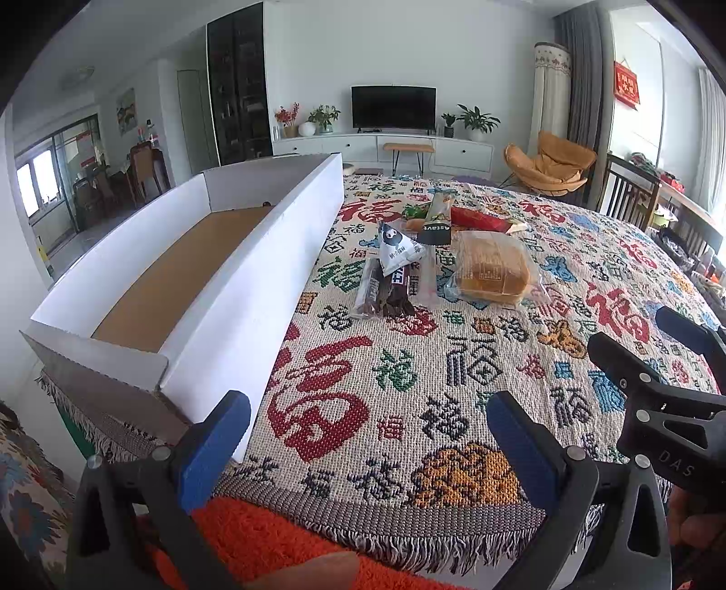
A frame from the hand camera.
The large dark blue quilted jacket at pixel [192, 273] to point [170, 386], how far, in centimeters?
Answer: No large dark blue quilted jacket in view, so I can't say.
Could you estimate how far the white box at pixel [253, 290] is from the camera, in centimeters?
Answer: Depth: 18.4 centimeters.
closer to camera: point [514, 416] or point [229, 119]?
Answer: point [514, 416]
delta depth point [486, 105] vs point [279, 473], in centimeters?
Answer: Point [486, 105] is farther by 195.7 centimeters.
